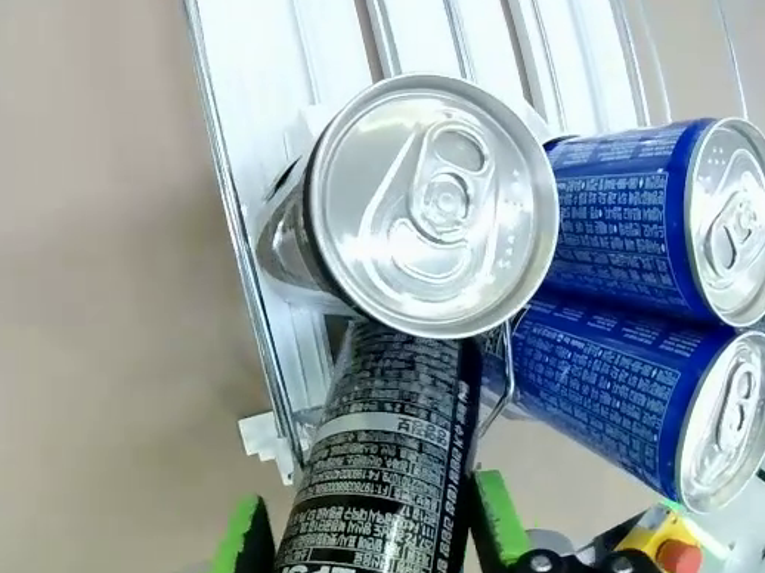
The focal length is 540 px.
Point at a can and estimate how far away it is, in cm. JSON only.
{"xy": [369, 557], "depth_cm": 11.0}
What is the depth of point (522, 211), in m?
0.102
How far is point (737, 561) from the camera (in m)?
0.426
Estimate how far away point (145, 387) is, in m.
0.218
